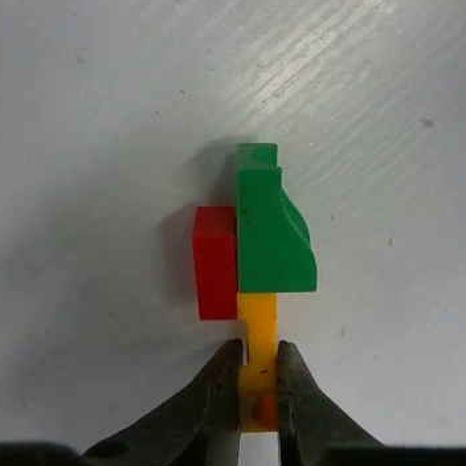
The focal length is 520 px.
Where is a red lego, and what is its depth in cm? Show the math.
Location: (216, 260)
Opposite edges: (213, 206), (216, 319)
Span in the image = √((216 − 213)² + (319 − 206)²) = 113 px
Actual span ≈ 2.8 cm
Distance = focal length × actual span / span in the image = 520 × 2.8 / 113 = 12.9 cm
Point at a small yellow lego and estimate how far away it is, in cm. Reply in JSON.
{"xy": [261, 338], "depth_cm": 13.2}
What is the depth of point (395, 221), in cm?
14.8
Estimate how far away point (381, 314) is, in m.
0.16
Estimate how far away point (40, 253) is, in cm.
12.9
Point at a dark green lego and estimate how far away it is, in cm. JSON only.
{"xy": [274, 236], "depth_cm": 11.6}
